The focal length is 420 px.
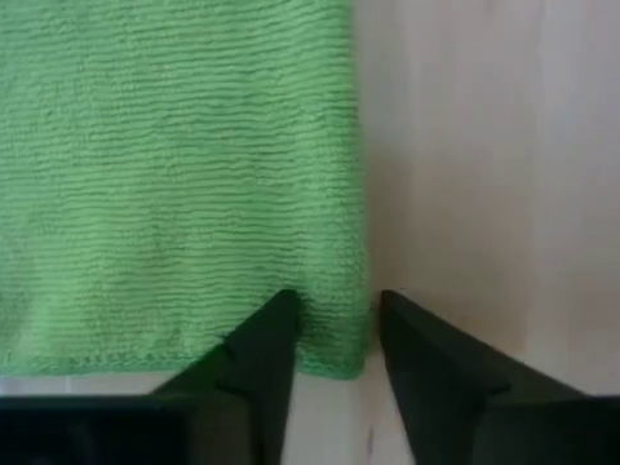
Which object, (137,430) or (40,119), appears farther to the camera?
(40,119)

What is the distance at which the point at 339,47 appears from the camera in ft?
0.314

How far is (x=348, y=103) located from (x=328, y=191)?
2.1 centimetres

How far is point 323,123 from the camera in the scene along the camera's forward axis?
0.099 metres

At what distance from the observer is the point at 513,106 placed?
0.324 ft

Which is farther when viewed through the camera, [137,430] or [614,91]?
[614,91]

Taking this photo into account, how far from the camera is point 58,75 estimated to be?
4.19 inches

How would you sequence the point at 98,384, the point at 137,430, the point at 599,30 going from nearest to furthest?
the point at 137,430, the point at 599,30, the point at 98,384

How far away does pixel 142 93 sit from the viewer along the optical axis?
105 millimetres

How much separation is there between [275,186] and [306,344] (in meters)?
0.041

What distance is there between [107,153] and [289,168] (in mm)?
48

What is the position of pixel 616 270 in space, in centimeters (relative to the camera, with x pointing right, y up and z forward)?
(7.3, -0.9, 10.1)

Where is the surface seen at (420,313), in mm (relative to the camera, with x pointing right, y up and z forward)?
(24, -18, 91)

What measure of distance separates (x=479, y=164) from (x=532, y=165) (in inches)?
0.48

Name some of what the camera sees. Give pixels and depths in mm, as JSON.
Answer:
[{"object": "green towel", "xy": [118, 182], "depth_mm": 108}]

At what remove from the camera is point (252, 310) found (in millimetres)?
108

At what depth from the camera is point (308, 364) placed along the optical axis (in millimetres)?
107

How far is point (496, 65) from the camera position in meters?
0.098
